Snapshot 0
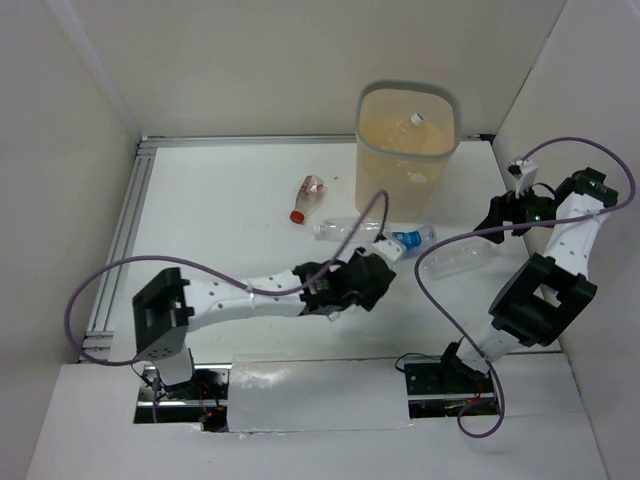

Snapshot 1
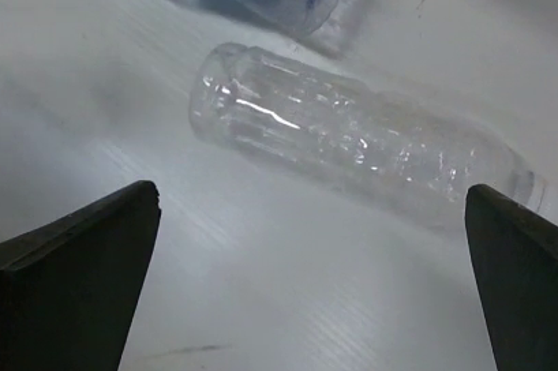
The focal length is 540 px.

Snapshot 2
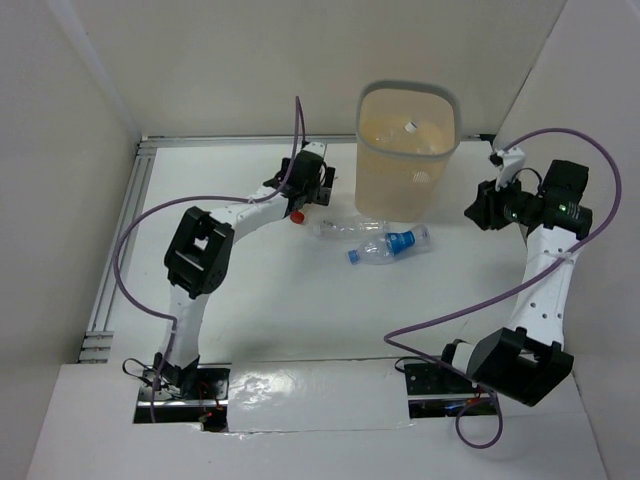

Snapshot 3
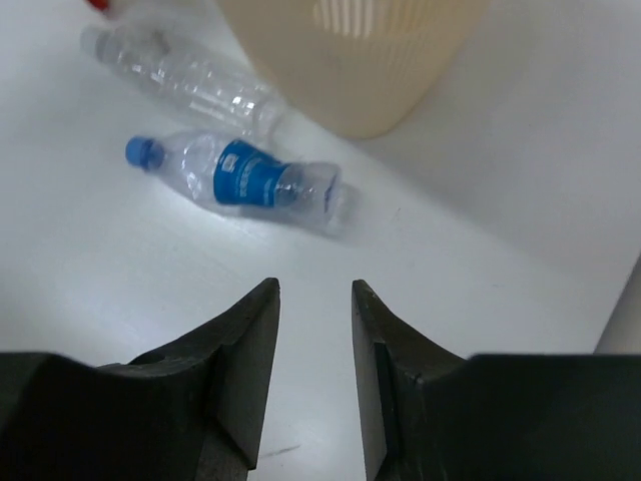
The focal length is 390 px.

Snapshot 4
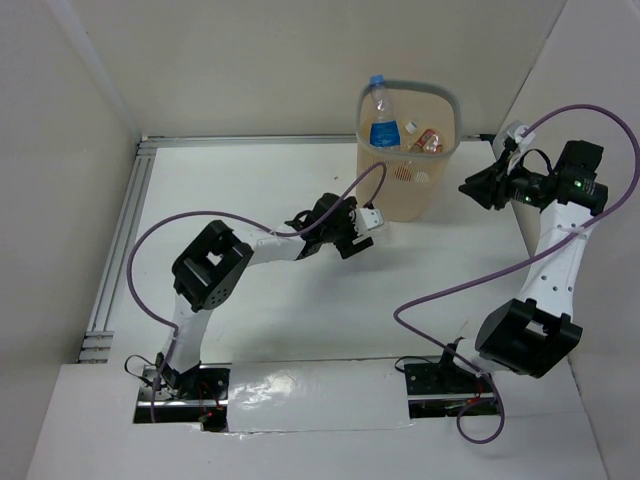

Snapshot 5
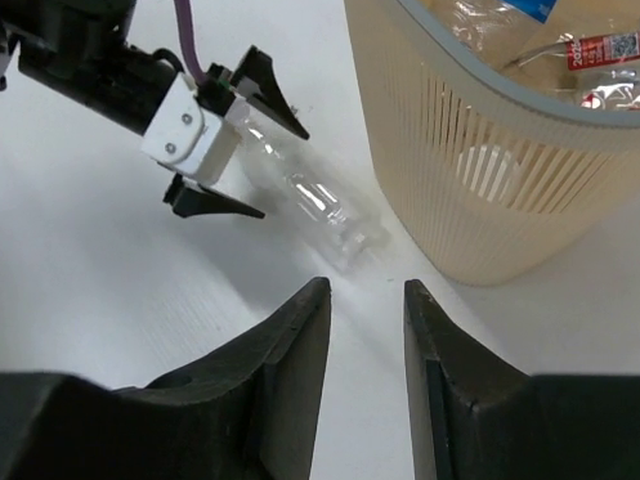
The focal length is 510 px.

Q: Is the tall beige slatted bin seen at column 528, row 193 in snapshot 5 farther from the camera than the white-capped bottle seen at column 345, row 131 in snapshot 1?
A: nope
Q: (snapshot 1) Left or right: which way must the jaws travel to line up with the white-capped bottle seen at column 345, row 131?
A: right
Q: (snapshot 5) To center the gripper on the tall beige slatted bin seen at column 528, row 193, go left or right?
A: right
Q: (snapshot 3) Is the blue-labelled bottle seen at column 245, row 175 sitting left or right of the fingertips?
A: left
